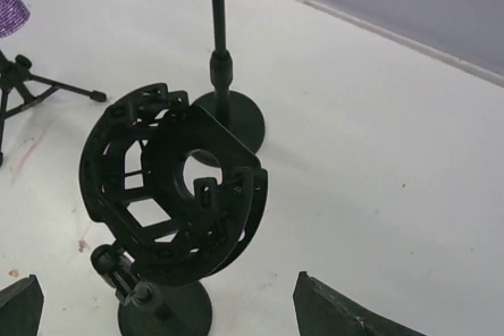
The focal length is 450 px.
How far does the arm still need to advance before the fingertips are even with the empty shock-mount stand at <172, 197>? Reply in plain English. Something like 11.0 centimetres.
